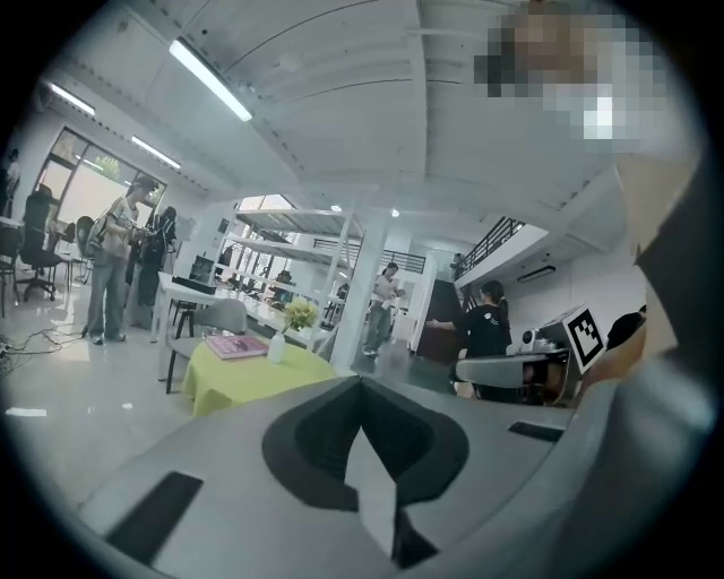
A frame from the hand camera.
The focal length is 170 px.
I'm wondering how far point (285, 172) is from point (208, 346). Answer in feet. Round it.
Approximately 11 ft
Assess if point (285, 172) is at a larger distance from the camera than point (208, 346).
Yes
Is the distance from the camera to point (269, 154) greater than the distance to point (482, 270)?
No
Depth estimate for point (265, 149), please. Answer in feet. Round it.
Approximately 7 ft
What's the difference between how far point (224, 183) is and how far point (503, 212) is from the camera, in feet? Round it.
Approximately 3 ft
